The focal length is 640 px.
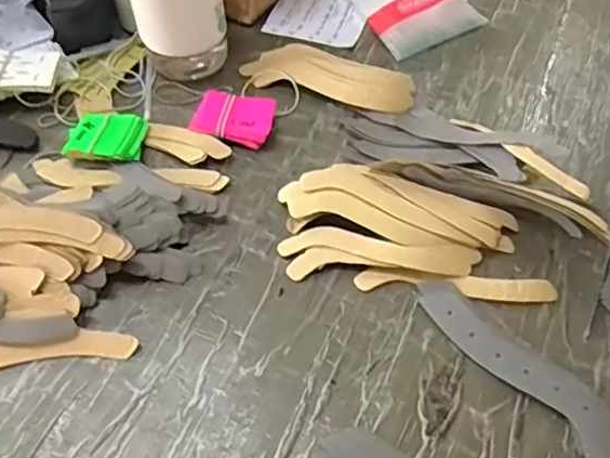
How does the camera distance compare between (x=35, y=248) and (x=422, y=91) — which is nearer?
(x=35, y=248)

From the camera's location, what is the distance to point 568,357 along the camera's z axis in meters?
0.441

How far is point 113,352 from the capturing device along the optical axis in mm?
448

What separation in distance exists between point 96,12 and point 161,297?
30.4 centimetres

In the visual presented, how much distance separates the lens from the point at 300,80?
1.986 ft

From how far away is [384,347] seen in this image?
450mm

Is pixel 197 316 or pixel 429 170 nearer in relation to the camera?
pixel 197 316

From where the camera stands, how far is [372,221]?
1.634ft

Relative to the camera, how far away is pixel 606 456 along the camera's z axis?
0.391 m

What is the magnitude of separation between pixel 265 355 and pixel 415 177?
0.191 m

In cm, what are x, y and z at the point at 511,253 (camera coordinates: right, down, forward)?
(16.2, 2.0, 49.3)

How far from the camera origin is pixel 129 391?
43.5 cm

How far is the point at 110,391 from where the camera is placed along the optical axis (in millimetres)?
436

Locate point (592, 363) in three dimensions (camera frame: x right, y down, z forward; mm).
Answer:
(201, 94, 437)

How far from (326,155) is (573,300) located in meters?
0.237

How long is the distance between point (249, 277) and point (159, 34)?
0.247 meters

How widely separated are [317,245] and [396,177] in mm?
90

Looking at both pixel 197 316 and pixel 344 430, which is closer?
pixel 344 430

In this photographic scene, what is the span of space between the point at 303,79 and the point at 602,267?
0.314 metres

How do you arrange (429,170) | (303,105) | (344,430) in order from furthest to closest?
(303,105) > (429,170) > (344,430)

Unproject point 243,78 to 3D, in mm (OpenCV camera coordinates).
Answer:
(-60, -147, 624)

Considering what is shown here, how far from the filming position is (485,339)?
443 millimetres

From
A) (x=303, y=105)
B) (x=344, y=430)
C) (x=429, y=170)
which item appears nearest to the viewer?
(x=344, y=430)
